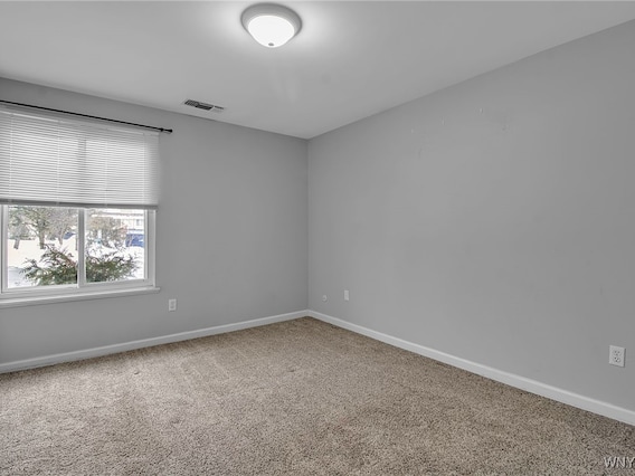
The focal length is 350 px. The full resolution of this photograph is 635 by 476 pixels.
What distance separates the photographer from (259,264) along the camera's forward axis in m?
4.52

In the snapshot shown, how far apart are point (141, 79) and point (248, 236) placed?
2.06 meters

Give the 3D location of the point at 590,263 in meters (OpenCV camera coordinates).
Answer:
(1.86, 0.17, 2.39)

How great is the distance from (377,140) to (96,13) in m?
2.72

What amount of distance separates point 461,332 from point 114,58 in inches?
143

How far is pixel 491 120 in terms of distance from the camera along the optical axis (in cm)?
291

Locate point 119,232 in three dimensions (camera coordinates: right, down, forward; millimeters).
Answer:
(-2076, -52, 3606)

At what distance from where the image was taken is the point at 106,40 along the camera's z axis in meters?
2.40

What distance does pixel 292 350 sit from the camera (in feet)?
11.7

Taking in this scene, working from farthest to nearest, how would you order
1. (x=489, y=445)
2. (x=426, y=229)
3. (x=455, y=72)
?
(x=426, y=229)
(x=455, y=72)
(x=489, y=445)

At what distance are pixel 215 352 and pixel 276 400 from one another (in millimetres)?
1234

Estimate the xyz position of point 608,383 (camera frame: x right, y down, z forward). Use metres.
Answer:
(1.91, 0.96, 2.31)

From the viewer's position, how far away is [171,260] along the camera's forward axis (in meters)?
3.83

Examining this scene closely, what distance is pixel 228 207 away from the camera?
4.24 metres

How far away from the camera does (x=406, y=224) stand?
11.9ft

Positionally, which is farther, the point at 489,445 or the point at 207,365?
the point at 207,365

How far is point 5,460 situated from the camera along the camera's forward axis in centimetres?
182

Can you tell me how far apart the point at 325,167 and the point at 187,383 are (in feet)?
10.0

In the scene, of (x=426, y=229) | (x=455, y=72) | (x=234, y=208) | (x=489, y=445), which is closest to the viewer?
(x=489, y=445)

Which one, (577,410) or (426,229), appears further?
(426,229)

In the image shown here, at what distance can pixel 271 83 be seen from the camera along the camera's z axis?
3098mm

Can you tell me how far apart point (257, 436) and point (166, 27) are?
8.65 ft

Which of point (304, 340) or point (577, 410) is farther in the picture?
point (304, 340)
